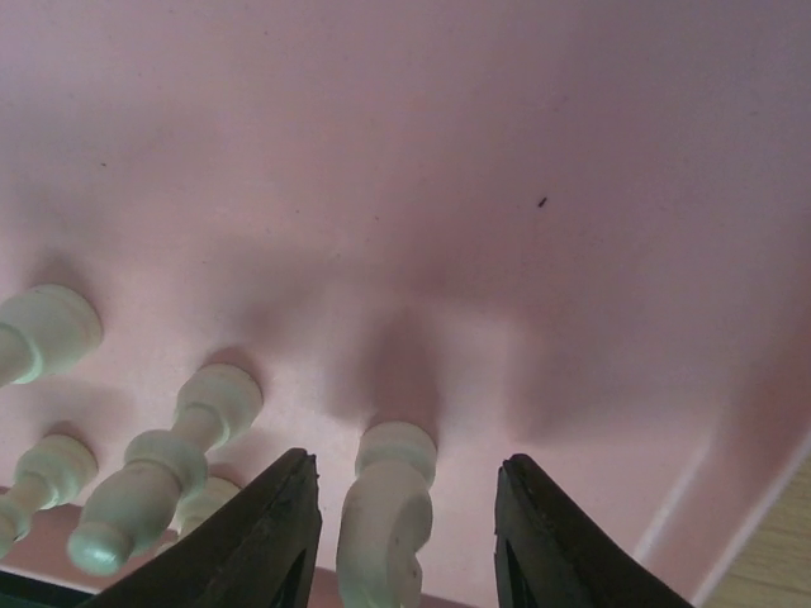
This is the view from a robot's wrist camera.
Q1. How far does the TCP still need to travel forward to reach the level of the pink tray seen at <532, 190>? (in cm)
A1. 1.3 cm

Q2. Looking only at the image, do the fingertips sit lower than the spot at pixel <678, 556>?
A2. no

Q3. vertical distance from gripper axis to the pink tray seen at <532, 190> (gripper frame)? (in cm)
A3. 5.3 cm up

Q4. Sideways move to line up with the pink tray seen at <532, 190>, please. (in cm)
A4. 2.0 cm right

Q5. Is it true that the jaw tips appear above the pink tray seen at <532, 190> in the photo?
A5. no

